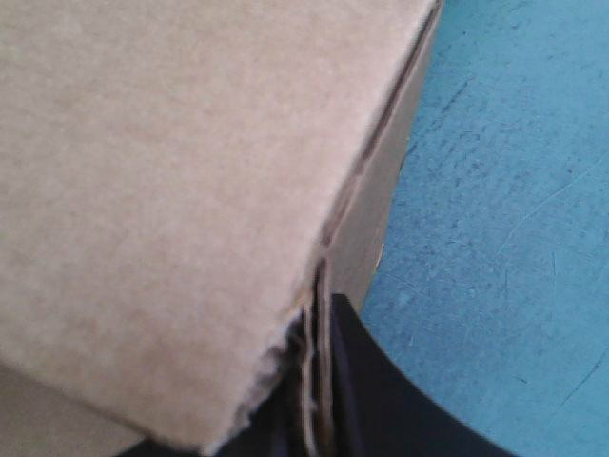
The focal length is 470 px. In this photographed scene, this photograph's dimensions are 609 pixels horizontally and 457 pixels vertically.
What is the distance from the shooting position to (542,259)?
0.850 feet

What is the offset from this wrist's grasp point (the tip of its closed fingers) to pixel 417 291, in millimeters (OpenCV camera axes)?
(61, 15, 136)

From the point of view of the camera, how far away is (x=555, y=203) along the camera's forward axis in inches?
10.59

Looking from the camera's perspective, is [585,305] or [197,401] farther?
[585,305]

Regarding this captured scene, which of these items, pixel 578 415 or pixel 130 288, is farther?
pixel 578 415

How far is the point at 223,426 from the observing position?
66 millimetres

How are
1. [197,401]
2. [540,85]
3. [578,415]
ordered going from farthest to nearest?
[540,85], [578,415], [197,401]

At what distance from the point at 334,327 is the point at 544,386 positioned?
19.1cm

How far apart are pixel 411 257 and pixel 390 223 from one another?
2.3 cm

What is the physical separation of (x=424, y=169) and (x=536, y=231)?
0.070m

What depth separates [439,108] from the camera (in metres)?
0.296

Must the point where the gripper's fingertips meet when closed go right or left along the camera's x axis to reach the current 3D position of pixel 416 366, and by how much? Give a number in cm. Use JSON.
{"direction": "right", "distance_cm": 5.7}

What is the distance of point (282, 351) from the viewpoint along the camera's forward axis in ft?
0.287

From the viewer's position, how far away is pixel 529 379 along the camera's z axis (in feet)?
0.785

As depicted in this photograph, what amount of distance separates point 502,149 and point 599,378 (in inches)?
5.17

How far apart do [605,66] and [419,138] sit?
0.415 feet

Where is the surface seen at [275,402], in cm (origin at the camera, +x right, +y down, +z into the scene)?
(-0.4, 3.0, 7.3)

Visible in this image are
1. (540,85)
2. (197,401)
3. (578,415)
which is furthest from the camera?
(540,85)

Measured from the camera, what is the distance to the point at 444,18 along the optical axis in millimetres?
319

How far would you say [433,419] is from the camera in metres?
0.069

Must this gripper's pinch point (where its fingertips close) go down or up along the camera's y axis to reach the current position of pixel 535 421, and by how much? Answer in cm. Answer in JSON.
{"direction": "down", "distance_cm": 7.3}

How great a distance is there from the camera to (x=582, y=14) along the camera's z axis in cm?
31.1

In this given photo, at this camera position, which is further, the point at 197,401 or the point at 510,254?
the point at 510,254

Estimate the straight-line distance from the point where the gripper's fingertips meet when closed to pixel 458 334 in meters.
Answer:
0.154

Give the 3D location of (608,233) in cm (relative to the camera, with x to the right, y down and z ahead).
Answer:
(16.7, 1.5, 26.1)

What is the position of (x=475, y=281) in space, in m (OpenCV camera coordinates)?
(0.093, 0.041, 0.258)

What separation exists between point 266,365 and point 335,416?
0.050 feet
